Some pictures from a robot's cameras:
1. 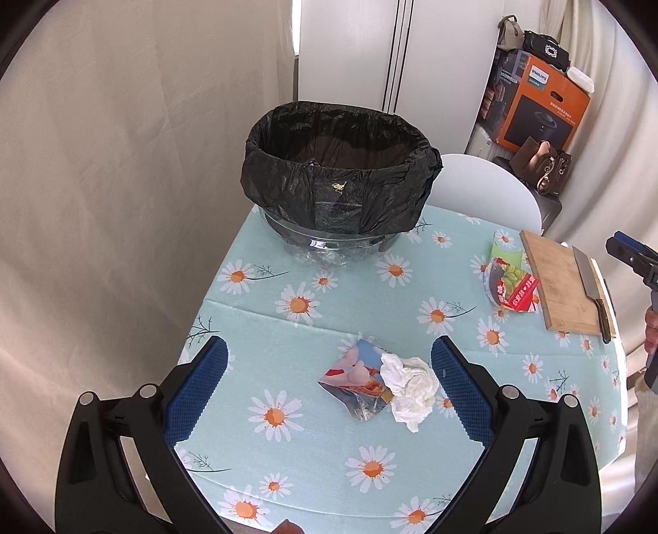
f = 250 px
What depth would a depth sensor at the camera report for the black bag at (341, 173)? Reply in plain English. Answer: The black bag at (341, 173) sits about 8.8 inches away.
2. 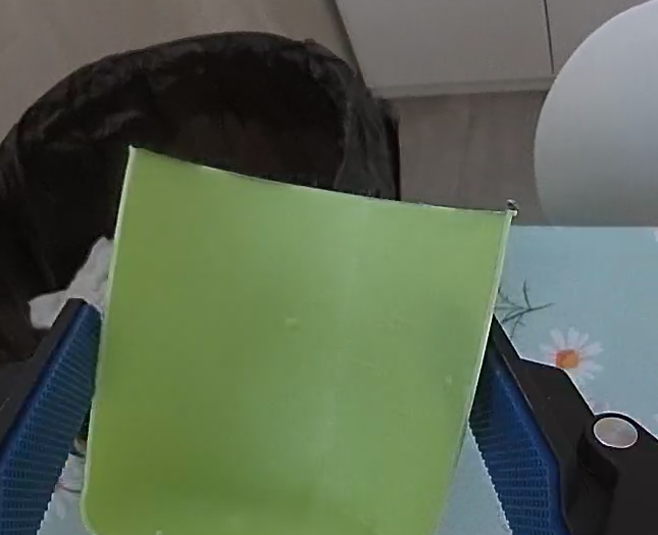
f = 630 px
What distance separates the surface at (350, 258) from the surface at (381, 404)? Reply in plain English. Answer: I'd say 1.0 inches.
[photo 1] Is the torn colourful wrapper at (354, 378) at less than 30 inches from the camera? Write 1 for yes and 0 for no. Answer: 1
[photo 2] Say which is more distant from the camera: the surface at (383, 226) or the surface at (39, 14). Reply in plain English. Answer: Farther: the surface at (39, 14)
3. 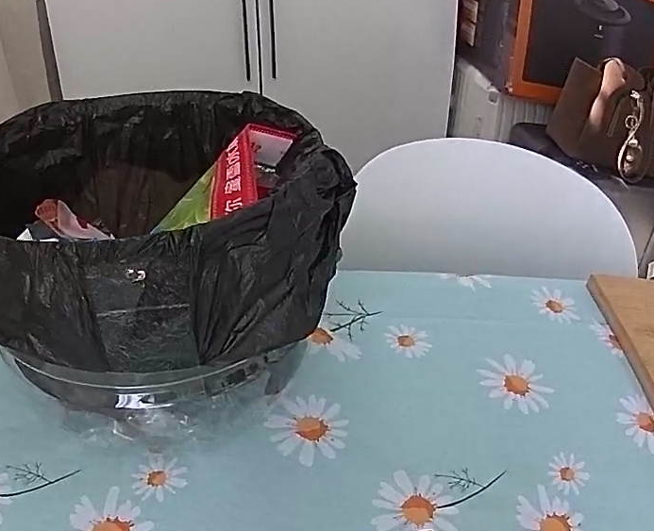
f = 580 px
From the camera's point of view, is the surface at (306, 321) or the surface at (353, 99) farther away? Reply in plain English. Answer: The surface at (353, 99) is further away.
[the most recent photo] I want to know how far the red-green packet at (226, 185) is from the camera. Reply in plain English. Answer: The red-green packet at (226, 185) sits about 12.6 inches away.
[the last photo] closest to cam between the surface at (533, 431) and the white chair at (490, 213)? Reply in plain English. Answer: The surface at (533, 431) is in front.
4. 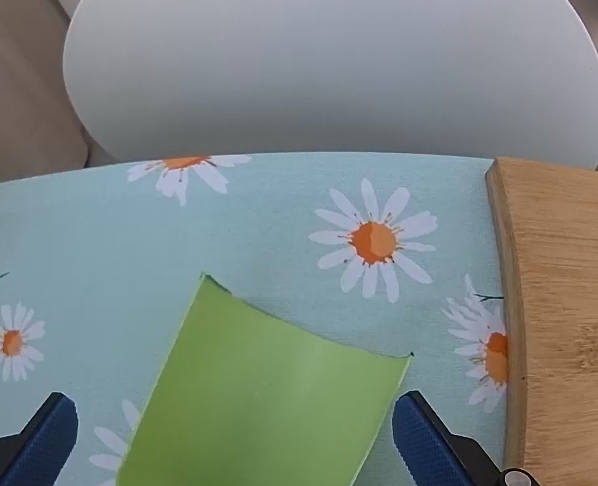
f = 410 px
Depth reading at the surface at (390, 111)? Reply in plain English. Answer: The depth is 10.3 inches.
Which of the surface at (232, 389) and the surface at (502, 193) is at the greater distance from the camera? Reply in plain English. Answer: Farther: the surface at (502, 193)
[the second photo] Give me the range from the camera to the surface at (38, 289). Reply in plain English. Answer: I'd estimate 14.4 inches.
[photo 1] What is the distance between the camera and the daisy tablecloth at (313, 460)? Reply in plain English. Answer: Looks like 8.9 inches.
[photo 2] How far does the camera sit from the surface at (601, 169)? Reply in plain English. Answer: 18.8 inches from the camera.
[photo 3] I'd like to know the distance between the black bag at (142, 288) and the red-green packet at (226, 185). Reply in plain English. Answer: Roughly 3.4 inches in a straight line.
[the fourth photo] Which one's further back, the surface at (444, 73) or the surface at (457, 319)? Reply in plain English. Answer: The surface at (444, 73) is further.
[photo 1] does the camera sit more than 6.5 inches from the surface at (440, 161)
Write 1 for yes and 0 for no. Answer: 1
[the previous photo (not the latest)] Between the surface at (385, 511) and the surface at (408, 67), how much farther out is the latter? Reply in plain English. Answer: That's about 42.1 inches.
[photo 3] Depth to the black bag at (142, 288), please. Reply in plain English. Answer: About 10.3 inches.
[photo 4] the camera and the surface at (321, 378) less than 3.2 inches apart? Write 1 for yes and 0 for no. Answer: 0
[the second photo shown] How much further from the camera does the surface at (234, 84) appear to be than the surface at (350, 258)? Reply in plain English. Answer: Estimated 10.2 inches.
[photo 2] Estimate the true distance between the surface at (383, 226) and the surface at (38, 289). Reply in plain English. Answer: Roughly 12.7 inches.
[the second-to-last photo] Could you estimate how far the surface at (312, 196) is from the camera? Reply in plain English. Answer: Close to 11.7 inches.
